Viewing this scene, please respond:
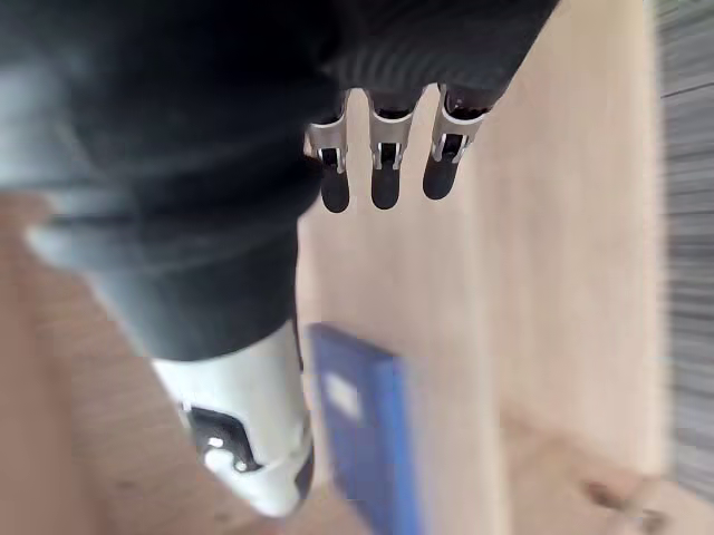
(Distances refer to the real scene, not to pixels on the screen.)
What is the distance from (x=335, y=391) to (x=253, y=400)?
1.312ft

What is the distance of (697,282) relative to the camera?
494 millimetres

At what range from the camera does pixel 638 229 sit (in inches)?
20.02

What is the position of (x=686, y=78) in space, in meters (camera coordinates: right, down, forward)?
(0.479, -0.286, 0.460)

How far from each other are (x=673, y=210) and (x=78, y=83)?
70.5 centimetres

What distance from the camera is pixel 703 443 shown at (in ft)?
1.682

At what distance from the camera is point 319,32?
5.2 centimetres

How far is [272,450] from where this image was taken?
0.104 m

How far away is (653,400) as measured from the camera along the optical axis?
0.557 meters

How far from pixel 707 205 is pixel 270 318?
668 mm

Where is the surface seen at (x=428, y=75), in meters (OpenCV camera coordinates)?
(0.017, -0.043, 0.070)

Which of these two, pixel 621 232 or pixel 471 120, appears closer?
pixel 471 120

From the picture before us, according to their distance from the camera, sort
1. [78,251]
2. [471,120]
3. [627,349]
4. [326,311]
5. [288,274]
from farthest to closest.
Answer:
[627,349] → [326,311] → [471,120] → [288,274] → [78,251]

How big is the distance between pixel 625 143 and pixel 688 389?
0.399 meters

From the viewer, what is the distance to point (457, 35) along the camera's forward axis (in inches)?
2.38

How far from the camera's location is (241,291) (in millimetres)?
72

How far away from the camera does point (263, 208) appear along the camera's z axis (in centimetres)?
6.3

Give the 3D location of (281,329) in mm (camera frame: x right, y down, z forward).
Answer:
(-17, 13, 86)

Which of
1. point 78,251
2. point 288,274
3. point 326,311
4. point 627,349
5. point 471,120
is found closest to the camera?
point 78,251

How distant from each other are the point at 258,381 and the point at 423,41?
0.277 feet

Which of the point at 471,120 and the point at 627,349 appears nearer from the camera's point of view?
the point at 471,120

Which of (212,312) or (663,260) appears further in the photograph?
(663,260)

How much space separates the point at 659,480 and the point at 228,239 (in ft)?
2.671
